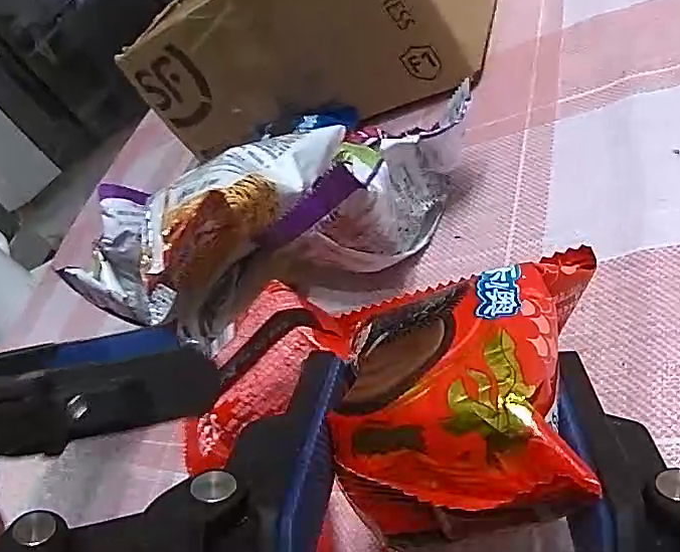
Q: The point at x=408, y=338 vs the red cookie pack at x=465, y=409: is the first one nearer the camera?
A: No.
